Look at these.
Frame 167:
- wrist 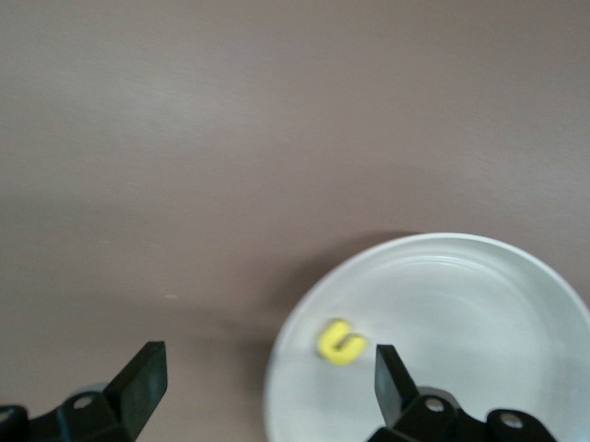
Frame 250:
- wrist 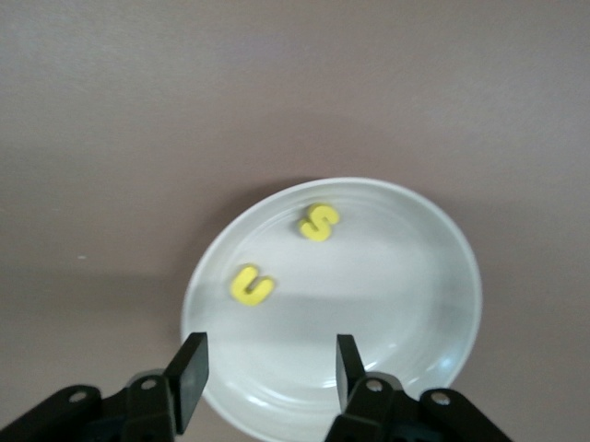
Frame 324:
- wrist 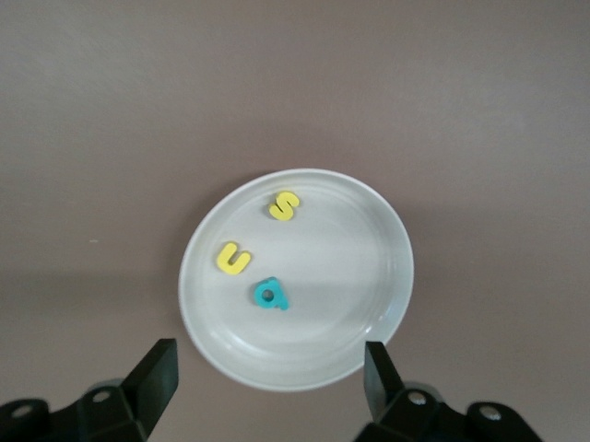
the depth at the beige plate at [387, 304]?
The camera sees the beige plate at [387, 304] at a depth of 32.9cm.
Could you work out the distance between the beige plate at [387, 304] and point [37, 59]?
The 3D distance between the beige plate at [387, 304] and point [37, 59] comes to 33.7cm.
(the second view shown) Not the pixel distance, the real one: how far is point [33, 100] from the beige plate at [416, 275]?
The distance separating point [33, 100] and the beige plate at [416, 275] is roughly 26.6cm.
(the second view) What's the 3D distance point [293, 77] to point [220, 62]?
The distance from point [293, 77] to point [220, 62] is 4.4cm.
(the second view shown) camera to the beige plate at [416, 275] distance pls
The beige plate at [416, 275] lies at roughly 25.4cm from the camera.
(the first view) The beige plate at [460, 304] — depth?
The beige plate at [460, 304] has a depth from the camera of 22.2cm.
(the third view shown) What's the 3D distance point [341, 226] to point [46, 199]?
distance from point [341, 226] to point [46, 199] is roughly 23.4cm
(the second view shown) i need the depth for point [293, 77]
The distance from the camera to point [293, 77] comes out to 21.9cm.
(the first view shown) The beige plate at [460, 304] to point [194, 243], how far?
The straight-line distance between the beige plate at [460, 304] and point [194, 243] is 17.1cm.
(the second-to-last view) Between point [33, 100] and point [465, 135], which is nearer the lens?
Of point [465, 135] and point [33, 100], the one in front from the camera's view is point [33, 100].
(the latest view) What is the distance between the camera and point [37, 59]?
The estimated depth of point [37, 59] from the camera is 24.9cm.
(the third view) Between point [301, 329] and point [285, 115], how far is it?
As the crow flies, point [285, 115] to point [301, 329] is 19.0cm.
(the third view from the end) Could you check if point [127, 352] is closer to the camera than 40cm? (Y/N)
Y.
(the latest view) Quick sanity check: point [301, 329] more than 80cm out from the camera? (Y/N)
N.
